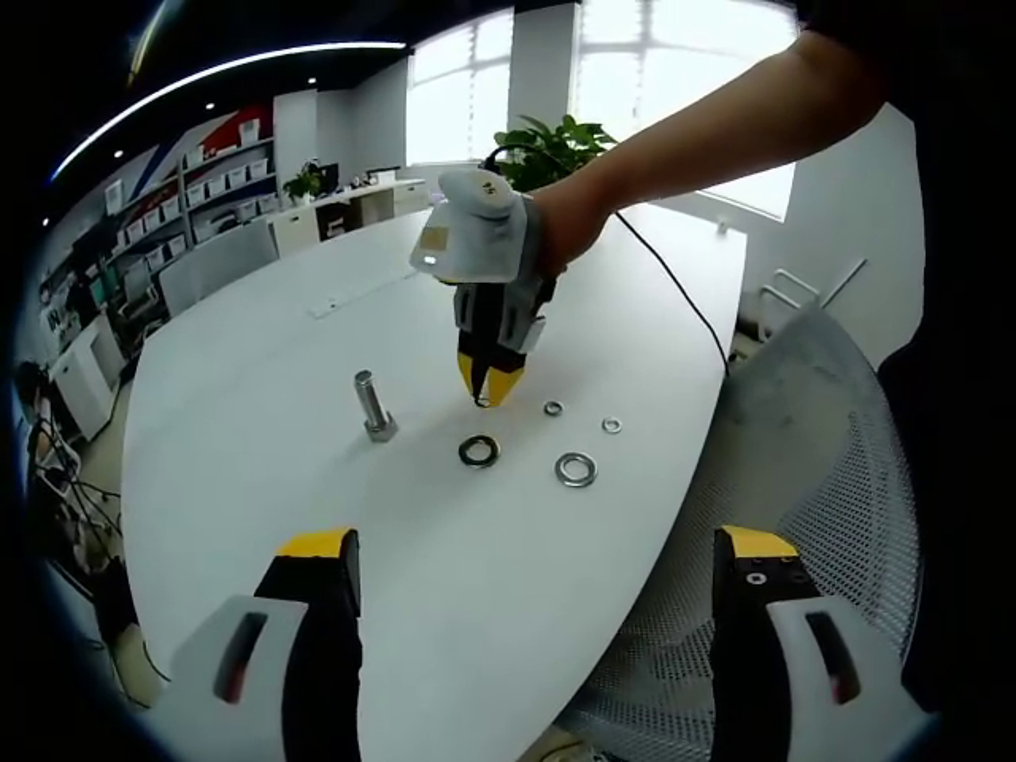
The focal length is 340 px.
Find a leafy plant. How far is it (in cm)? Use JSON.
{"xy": [573, 143], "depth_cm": 75.0}
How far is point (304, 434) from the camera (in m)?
0.283
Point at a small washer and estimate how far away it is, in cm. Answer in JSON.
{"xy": [565, 459], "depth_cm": 27.9}
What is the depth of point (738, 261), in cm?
91.2
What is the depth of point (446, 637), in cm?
16.2
